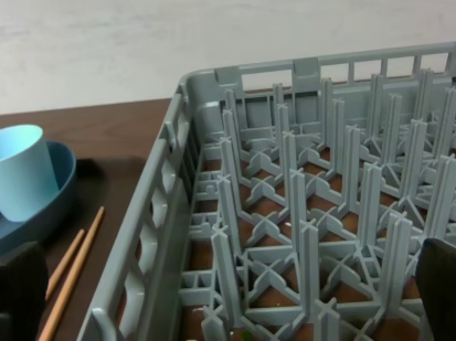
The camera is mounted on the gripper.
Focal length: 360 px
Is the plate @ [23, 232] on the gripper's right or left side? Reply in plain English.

The answer is left.

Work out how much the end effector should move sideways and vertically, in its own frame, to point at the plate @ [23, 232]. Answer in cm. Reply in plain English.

Move the gripper 19.4 centimetres to the left and 13.9 centimetres down.

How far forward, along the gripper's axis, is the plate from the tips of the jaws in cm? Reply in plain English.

Approximately 18.6 centimetres.

